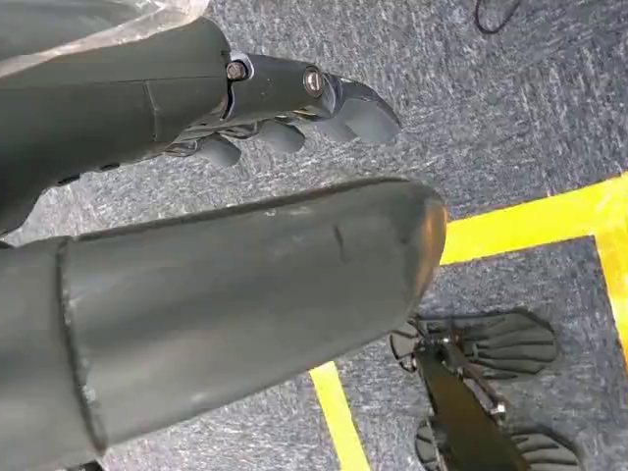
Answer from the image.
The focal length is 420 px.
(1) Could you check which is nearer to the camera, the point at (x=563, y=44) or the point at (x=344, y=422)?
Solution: The point at (x=563, y=44).
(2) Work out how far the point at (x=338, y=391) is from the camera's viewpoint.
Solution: ~80.5cm.
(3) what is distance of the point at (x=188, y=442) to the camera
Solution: ~104.8cm.
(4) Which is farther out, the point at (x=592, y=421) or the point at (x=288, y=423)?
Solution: The point at (x=288, y=423).
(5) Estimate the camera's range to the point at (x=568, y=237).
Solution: ~56.5cm.
